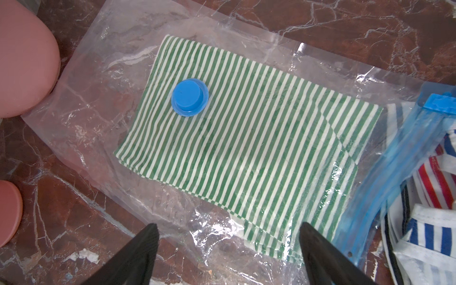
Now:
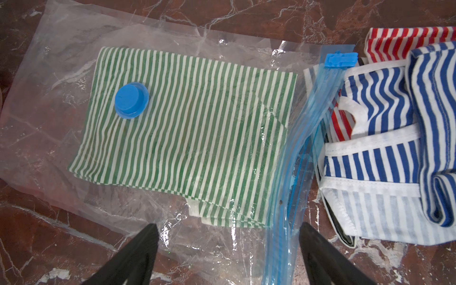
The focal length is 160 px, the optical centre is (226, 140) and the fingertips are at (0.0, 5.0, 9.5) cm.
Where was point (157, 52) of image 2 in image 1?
[224, 51]
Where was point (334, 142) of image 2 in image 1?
[428, 205]
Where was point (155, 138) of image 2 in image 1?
[207, 143]
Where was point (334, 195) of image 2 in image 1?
[418, 268]
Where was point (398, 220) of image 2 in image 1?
out of view
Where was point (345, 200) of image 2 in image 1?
[434, 277]
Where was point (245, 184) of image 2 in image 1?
[299, 216]
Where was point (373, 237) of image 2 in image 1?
out of view
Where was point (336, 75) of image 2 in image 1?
[437, 122]
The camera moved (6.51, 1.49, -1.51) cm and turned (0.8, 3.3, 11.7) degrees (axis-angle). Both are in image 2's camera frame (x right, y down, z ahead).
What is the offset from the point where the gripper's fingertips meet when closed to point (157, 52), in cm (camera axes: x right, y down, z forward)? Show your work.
Match in image 1: (224, 51)
Lens distortion: small
With the camera's turn undone = (224, 51) rotated by (-0.8, -3.3, -11.7) degrees = (197, 57)
Disparity in x = 197 - 157 = 40 px
Pixels from centre = 197 - 226 = -29 px
Depth = (focal length * move right - pixels from centre * move ahead) / disparity = (160 * 6.51 - (-29) * (-1.51)) / 40 = (1041.6 - 43.79) / 40 = 997.81 / 40 = 24.9 cm
Right of the camera ≈ -10.8 cm
Down from the camera ≈ -12.9 cm
Offset = (right, down, depth) - fingertips = (-10.8, -12.9, 24.9) - (0.0, 5.0, 9.5) = (-10.8, -17.9, 15.4) cm
Is that point where the fingertips would close? no
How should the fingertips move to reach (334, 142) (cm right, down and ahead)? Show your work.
Match in image 1: (428, 205)
Lens distortion: small
With the camera's turn undone = (428, 205) rotated by (-0.8, -3.3, -11.7) degrees = (415, 164)
Disparity in x = 415 - 334 = 81 px
Pixels from centre = 415 - 226 = 189 px
Depth = (focal length * move right - pixels from centre * move ahead) / disparity = (160 * 6.51 - 189 * (-1.51)) / 81 = (1041.6 - (-285.39)) / 81 = 1326.99 / 81 = 16.4 cm
Right of the camera = (x - centre x) * depth / focal length = (334 - 226) * 16.4 / 160 = 11.1 cm
Down from the camera = (y - centre y) * depth / focal length = (142 - 140) * 16.4 / 160 = 0.2 cm
Offset = (right, down, depth) - fingertips = (11.1, 0.2, 16.4) - (0.0, 5.0, 9.5) = (11.1, -4.8, 6.9) cm
Is that point where the fingertips would close? no
